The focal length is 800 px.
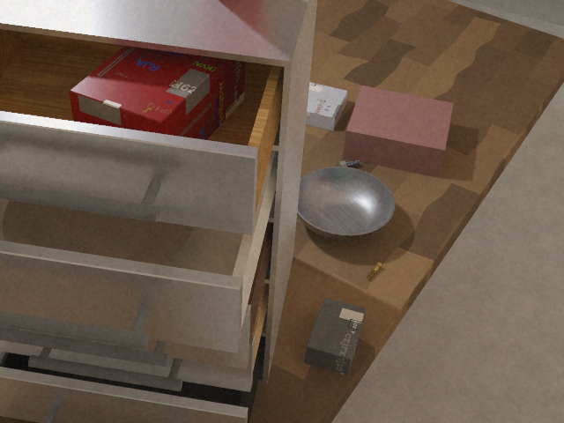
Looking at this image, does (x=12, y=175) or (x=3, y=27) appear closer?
(x=12, y=175)

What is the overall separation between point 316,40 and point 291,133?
0.776m

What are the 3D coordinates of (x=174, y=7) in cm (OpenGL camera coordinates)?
(-8.9, 16.8, -66.3)

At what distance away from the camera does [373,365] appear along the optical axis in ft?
5.518

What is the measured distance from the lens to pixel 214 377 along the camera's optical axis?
774 mm

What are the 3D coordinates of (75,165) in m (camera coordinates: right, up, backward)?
(-0.146, 0.033, -0.567)

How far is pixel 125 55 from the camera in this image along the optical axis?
0.638 metres

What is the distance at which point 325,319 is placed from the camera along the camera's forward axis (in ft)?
3.046

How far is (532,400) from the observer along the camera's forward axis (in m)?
1.640

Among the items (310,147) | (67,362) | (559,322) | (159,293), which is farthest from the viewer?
(559,322)

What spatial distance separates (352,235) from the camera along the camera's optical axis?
102.4 cm

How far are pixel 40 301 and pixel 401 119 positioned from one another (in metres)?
0.718

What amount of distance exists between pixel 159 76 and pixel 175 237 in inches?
5.43

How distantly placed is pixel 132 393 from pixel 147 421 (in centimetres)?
4.0

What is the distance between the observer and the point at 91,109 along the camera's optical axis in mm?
601

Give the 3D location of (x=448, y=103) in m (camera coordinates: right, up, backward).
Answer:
(0.255, 0.165, -1.230)

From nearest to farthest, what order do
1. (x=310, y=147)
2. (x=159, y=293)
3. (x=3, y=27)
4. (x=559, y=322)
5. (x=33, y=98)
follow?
(x=159, y=293), (x=3, y=27), (x=33, y=98), (x=310, y=147), (x=559, y=322)

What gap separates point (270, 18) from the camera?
2.161ft

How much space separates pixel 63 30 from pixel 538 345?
1.404 m

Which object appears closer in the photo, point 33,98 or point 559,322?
point 33,98

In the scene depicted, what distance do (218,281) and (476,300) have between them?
4.480 feet

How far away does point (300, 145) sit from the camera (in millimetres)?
855

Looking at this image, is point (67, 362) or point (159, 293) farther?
point (67, 362)
